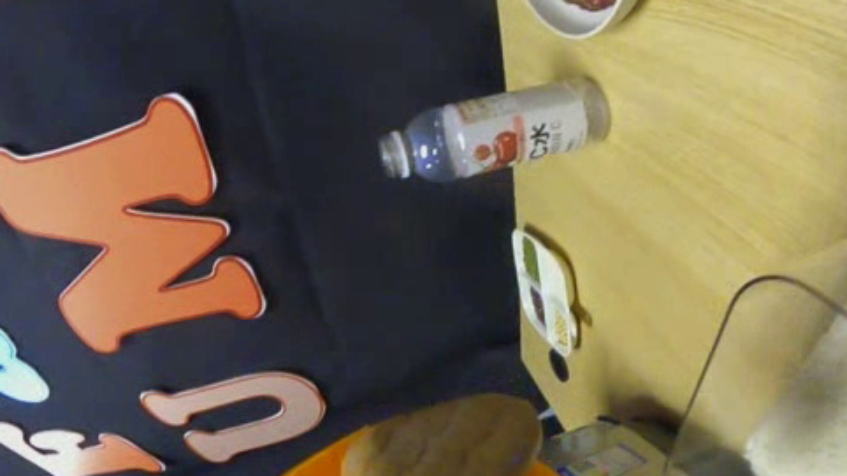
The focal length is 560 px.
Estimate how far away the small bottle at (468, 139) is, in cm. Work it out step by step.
Actual span ≈ 18.9 cm
Edge pixels: (382, 157), (608, 110)
Span in pixels = √((608 − 382)² + (157 − 110)²) = 231 px
Depth = focal length × actual span ÷ span in pixels = 560 × 18.9 ÷ 231 = 45.8 cm
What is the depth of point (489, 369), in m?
0.953
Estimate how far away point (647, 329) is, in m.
0.482
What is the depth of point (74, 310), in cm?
66.9
